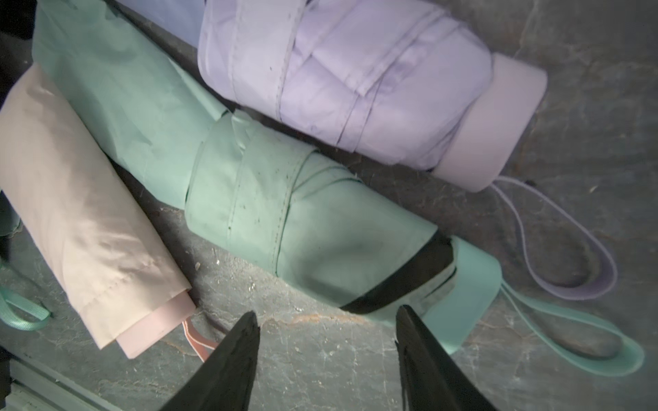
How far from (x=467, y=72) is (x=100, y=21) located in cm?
24.8

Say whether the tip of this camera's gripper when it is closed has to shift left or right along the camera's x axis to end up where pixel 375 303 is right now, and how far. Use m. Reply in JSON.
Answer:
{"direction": "right", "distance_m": 0.023}

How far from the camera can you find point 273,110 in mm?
120

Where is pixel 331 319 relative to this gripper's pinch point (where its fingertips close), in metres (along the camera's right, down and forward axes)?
(0.004, 0.023, 0.058)

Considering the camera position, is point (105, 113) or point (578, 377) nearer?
point (578, 377)

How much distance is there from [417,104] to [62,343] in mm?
372

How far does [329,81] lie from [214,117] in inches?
2.88

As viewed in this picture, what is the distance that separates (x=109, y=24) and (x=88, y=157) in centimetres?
9.3

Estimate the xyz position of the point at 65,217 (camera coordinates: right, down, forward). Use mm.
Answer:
(-165, 11, 147)

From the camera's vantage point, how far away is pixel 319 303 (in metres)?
0.154

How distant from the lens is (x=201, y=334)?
0.602 ft

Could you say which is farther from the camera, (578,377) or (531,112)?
(578,377)

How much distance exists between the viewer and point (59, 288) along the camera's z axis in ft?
0.729

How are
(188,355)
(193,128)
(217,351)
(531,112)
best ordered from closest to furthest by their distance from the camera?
1. (217,351)
2. (531,112)
3. (193,128)
4. (188,355)

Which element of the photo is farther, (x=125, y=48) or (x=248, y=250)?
(x=125, y=48)

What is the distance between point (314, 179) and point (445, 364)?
77 millimetres

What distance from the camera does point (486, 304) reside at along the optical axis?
103 mm

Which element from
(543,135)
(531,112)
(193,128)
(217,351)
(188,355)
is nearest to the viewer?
(217,351)

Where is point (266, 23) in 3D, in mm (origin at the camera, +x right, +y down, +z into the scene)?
(-26, -75, 105)

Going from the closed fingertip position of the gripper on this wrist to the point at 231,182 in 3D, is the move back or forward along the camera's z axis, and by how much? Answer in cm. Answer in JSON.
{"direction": "forward", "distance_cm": 2.0}

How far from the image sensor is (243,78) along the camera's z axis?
115mm

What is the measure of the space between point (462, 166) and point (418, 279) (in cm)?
5.2

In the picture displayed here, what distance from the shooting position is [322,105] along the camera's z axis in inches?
4.28

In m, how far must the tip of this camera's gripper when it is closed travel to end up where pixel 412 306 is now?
0.042

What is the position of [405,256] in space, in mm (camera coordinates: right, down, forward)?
(36, 23, 103)

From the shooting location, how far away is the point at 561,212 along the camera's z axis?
0.378 feet

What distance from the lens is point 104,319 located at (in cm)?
14.8
